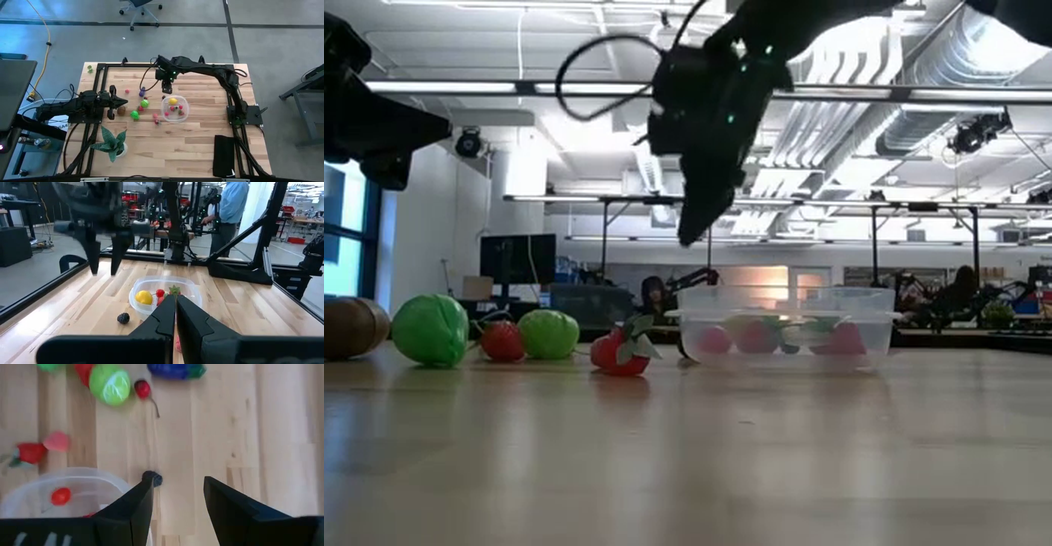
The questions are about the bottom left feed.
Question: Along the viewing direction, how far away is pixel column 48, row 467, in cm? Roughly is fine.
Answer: Approx. 23cm

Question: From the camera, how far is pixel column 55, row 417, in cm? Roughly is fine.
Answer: Approx. 24cm

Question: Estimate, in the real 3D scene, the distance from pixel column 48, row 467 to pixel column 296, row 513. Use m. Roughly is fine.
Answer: Approx. 0.35m

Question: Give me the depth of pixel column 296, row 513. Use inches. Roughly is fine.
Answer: Approx. 9in

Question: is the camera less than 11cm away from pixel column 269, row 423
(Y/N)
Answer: N

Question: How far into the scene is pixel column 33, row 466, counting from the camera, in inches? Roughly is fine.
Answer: Approx. 9in

